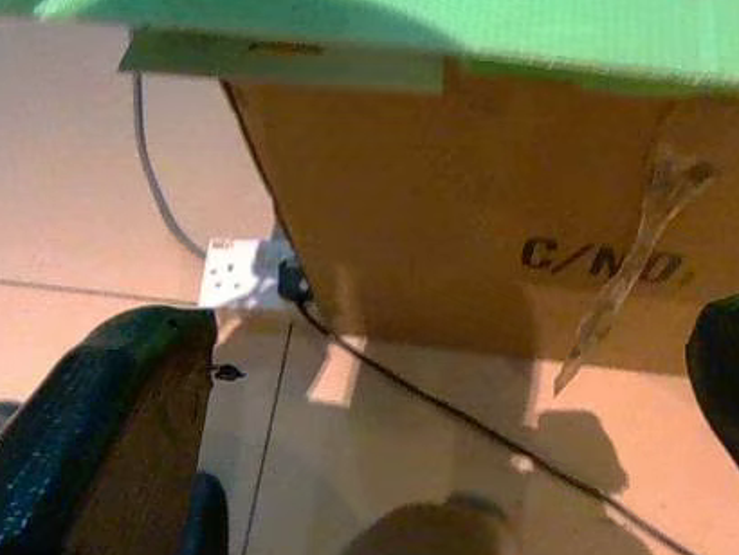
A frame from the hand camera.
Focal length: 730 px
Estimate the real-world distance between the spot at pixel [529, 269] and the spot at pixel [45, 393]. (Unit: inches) That's roughly 18.5 in.
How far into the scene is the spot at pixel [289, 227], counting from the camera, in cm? It's roughly 52.0 cm from the lens.
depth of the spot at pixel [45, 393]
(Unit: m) Roughly 0.073 m from the viewpoint.
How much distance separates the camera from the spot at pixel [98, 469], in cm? Looks like 6.6 cm.
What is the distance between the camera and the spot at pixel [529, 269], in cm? About 51.9 cm from the camera.
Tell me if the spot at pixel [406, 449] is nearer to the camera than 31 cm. no
